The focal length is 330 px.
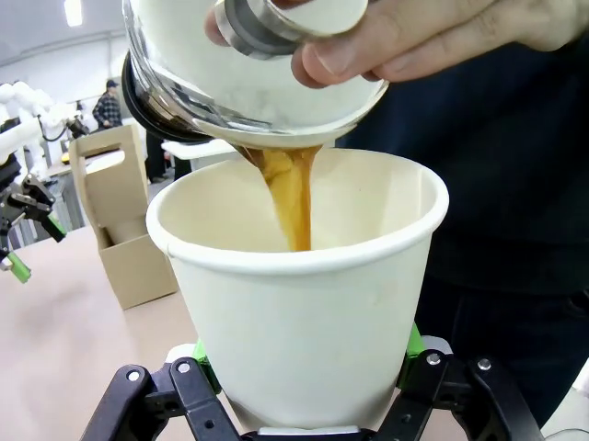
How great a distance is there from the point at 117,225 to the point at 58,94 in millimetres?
5959

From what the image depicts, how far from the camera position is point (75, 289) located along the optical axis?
1.474 feet

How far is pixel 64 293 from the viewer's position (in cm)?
43.7

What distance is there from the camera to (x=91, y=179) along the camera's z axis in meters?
0.40

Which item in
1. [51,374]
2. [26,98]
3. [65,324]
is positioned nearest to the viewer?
[51,374]

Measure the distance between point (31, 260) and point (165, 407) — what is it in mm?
692

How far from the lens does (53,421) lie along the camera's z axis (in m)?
0.23

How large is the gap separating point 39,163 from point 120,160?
239.4cm

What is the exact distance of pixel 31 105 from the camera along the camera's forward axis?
1543 mm

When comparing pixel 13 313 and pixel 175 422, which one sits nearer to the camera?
pixel 175 422

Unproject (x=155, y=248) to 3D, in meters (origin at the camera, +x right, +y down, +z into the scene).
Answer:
(-0.175, 0.026, 0.399)

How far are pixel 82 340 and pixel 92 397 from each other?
104mm

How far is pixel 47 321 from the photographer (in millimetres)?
374

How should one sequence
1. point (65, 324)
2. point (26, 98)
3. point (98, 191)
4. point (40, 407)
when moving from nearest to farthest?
1. point (40, 407)
2. point (65, 324)
3. point (98, 191)
4. point (26, 98)

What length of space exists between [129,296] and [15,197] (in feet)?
0.67

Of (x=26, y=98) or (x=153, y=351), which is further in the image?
(x=26, y=98)

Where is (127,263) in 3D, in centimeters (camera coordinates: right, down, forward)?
(-21.1, 4.5, 38.7)

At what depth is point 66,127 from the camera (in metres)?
1.67

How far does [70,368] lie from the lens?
0.29 meters

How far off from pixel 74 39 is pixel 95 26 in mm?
513

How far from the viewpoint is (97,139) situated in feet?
1.27

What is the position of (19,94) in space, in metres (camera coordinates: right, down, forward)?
(-1.677, -0.816, 1.425)

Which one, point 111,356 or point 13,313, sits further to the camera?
point 13,313
